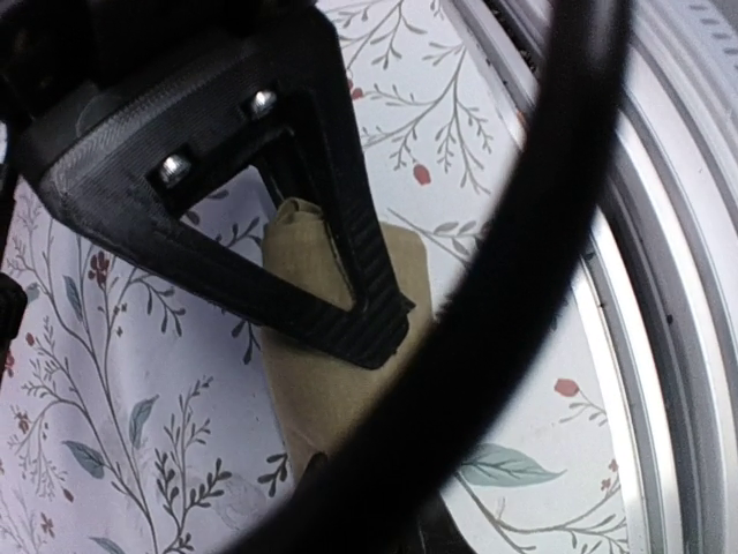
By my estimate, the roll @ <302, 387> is 8.8 cm from the camera.
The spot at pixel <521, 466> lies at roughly 10.9 cm from the camera.
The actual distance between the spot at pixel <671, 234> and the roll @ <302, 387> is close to 13.6 cm.
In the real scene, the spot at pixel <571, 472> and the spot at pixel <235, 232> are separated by 14.6 cm, point to point.
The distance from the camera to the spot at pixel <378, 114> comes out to 14.3 cm.
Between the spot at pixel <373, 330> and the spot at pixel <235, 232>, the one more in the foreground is the spot at pixel <373, 330>.
